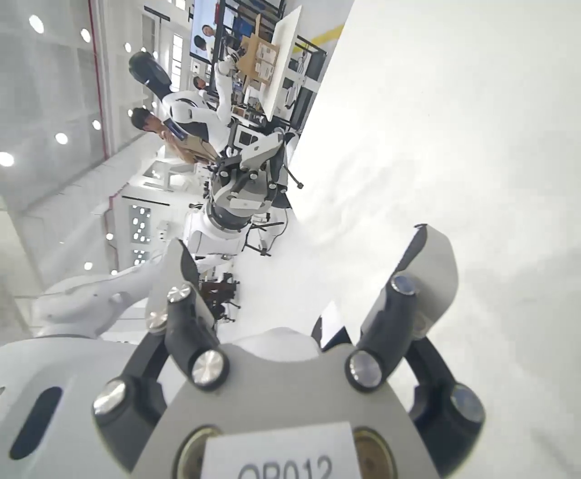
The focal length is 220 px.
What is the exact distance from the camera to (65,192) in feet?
12.793

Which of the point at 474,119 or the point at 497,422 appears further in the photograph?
the point at 474,119

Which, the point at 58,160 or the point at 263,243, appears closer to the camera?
the point at 263,243

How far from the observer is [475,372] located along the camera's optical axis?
15.9 centimetres

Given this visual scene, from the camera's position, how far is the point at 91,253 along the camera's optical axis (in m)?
4.456

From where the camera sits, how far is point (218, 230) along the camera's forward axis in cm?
30.1

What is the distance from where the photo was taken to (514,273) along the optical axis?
150mm

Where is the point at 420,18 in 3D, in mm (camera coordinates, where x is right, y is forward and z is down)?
(163, 265, -276)

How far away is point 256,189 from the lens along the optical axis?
0.244 m

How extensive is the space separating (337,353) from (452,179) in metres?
0.214

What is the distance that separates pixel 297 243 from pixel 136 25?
569.5cm

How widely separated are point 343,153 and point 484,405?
350 mm

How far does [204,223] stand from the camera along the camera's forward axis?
30.2 cm

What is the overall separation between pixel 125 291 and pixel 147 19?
6280 mm

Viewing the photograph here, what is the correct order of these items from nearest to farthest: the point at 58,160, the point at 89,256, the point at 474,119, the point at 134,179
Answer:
1. the point at 474,119
2. the point at 58,160
3. the point at 89,256
4. the point at 134,179

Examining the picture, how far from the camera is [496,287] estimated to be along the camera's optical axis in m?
0.157

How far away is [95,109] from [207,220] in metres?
6.200

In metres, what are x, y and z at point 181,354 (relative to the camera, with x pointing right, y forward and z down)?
(-0.035, 0.063, 0.039)

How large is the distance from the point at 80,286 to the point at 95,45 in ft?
19.657

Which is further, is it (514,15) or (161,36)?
(161,36)

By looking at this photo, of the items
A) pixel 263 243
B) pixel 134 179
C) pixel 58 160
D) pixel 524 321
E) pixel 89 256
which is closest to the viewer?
pixel 524 321

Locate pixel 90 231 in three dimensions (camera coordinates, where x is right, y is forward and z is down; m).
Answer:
(-4.453, 4.350, 0.015)

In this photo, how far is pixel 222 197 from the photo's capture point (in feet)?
0.798
